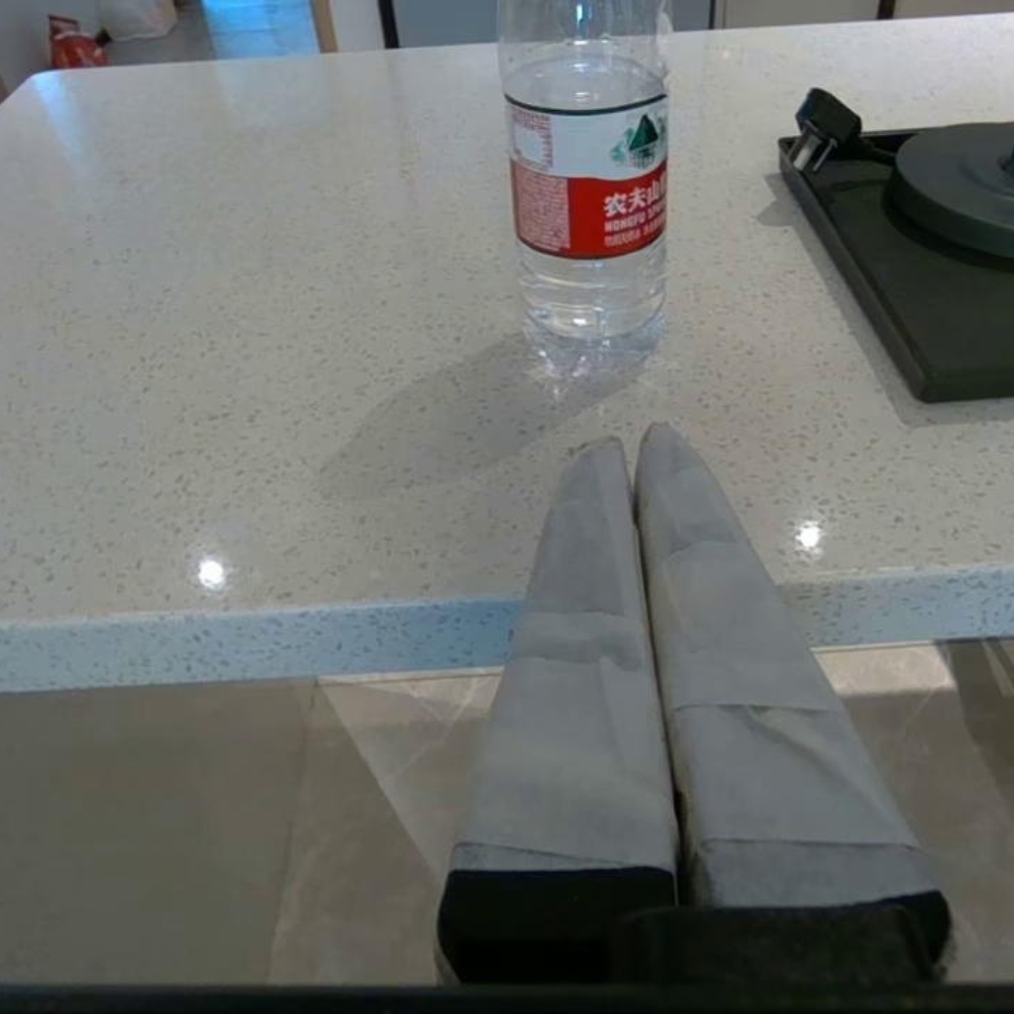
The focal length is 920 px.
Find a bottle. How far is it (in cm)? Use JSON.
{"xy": [585, 68], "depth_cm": 32.0}
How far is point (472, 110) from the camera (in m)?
0.642
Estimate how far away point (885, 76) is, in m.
0.655
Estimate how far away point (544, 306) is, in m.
0.395
